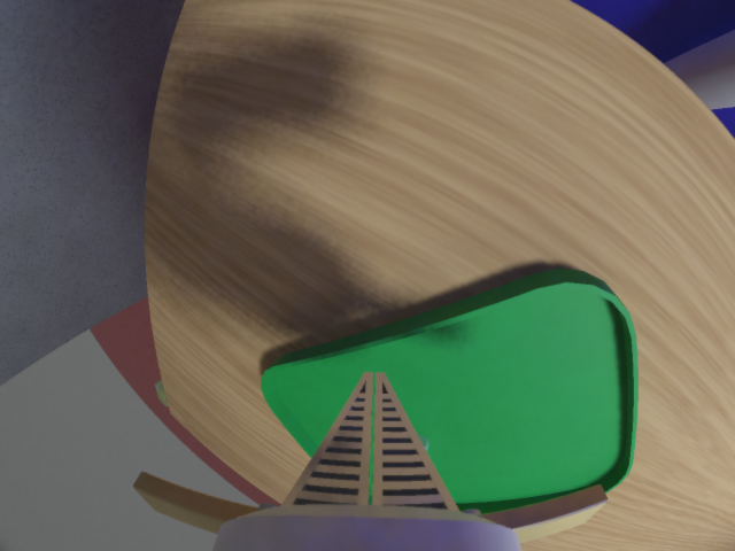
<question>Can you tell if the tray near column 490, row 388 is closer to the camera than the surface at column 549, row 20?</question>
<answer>no</answer>
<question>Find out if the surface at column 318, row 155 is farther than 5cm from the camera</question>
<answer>yes</answer>
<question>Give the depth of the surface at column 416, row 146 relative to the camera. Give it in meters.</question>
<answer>0.102m</answer>
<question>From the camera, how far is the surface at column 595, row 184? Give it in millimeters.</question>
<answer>81mm</answer>
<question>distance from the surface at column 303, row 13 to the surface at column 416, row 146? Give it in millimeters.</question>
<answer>82mm</answer>
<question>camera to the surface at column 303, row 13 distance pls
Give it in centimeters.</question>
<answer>9.4cm</answer>
